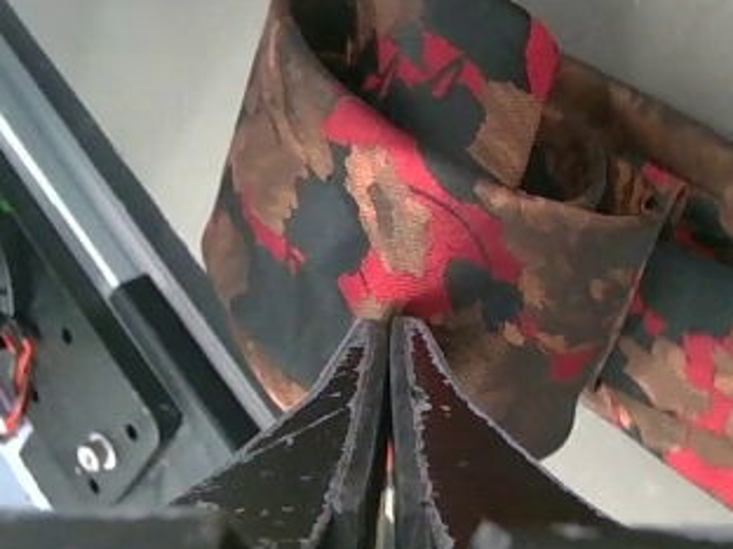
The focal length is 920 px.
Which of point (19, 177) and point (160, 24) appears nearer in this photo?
point (160, 24)

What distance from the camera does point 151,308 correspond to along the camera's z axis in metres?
0.307

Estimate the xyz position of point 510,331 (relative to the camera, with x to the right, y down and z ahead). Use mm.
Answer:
(23, 9, 143)

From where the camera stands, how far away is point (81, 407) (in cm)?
32.3

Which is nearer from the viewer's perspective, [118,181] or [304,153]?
[304,153]

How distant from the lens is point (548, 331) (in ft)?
0.475

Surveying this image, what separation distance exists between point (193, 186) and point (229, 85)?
35 mm

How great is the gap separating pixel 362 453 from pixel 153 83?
195mm

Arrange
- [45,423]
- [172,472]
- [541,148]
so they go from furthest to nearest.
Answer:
[45,423] → [172,472] → [541,148]

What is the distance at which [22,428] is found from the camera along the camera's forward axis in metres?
0.363

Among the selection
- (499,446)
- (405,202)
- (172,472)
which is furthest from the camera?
(172,472)

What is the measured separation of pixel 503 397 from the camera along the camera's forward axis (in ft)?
0.489

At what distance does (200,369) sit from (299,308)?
0.489 ft

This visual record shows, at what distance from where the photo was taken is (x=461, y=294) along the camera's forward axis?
140 millimetres

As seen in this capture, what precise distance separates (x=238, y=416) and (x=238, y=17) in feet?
0.423

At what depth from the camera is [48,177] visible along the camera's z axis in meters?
0.318

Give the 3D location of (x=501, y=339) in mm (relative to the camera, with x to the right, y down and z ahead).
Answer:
(21, 10, 143)

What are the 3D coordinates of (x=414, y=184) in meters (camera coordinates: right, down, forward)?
(0.007, -0.014, 0.136)

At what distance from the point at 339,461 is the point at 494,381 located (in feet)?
0.200

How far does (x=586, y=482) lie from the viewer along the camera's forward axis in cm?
20.8

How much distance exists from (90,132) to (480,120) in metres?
0.212

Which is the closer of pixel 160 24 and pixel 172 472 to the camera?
pixel 160 24

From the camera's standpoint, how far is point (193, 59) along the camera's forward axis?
0.816 ft
